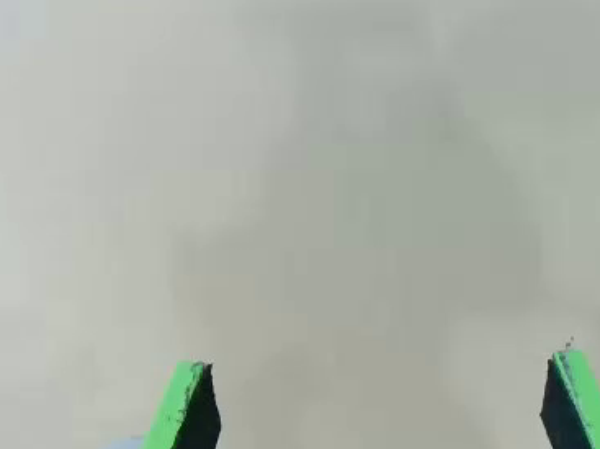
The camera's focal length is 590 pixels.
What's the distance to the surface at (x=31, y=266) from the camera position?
11.2in
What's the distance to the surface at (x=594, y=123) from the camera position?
9.0in
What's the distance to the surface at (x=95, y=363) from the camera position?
10.7in
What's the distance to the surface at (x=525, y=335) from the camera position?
9.0in
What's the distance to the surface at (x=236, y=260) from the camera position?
10.2in
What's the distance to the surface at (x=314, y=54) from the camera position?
10.2in
